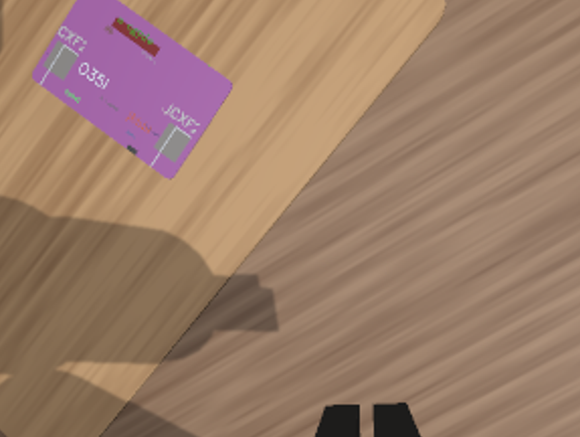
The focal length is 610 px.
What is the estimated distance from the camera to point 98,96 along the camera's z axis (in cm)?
30.3

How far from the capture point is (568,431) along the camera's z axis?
0.250m

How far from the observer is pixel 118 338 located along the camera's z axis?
299mm

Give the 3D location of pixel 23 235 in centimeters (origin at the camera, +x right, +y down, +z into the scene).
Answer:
(-12.8, 0.9, 31.2)

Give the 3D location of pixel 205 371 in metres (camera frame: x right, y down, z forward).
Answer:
(-0.040, 0.073, 0.291)

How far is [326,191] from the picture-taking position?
279 millimetres

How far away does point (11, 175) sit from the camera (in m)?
0.314

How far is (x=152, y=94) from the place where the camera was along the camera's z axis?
0.972ft

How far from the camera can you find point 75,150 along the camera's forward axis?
30.6cm

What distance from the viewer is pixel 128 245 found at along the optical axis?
0.979 feet
